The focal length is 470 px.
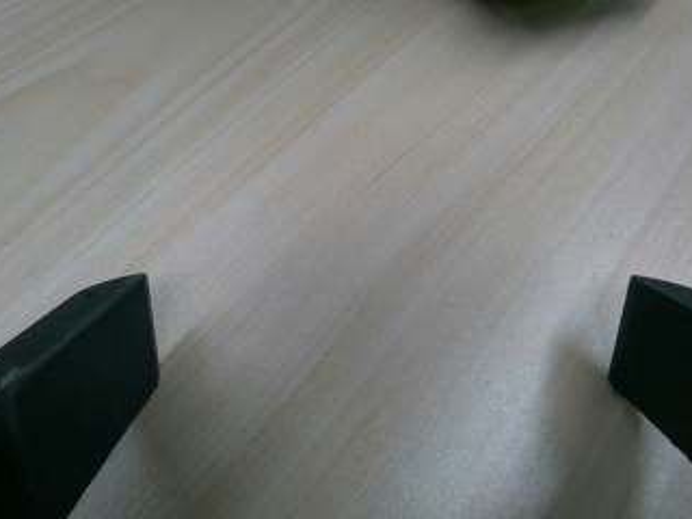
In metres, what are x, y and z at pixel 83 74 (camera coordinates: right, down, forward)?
(-0.079, -0.056, 0.140)

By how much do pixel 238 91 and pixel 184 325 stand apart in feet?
0.234

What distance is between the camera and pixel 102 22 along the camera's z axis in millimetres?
150

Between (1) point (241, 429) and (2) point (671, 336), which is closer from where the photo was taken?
(2) point (671, 336)

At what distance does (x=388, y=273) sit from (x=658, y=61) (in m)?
0.111

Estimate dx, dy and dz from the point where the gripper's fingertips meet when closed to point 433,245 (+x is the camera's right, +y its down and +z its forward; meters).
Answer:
(0.013, -0.011, 0.001)

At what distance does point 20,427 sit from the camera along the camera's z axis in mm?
53

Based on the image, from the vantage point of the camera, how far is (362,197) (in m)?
0.120

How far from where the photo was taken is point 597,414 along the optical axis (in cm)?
9.7

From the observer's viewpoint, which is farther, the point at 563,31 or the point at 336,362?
the point at 563,31

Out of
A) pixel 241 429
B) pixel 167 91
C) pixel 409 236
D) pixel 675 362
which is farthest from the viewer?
pixel 167 91

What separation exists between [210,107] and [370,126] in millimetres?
46

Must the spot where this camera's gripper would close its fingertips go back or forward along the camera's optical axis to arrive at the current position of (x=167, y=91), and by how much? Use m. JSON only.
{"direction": "forward", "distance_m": 0.023}

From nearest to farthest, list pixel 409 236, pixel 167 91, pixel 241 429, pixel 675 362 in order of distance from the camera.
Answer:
pixel 675 362, pixel 241 429, pixel 409 236, pixel 167 91

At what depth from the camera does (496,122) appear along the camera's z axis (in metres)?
0.132

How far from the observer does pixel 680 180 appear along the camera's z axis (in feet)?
0.403

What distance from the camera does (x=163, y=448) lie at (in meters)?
0.094

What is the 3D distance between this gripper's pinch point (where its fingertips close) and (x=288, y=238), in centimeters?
2.6

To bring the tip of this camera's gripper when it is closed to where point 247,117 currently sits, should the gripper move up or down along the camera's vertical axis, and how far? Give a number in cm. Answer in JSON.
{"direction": "up", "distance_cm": 4.8}

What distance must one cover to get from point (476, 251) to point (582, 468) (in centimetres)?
5.0

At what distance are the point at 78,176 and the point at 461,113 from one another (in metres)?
0.106

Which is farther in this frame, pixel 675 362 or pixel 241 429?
pixel 241 429

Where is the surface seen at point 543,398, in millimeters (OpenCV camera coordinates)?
(41, 29, 98)

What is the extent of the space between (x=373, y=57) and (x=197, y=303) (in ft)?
0.298

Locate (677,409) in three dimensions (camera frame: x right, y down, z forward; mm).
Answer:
(53, 24, 74)

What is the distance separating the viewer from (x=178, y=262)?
11.2cm

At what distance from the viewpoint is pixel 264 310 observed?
0.107m
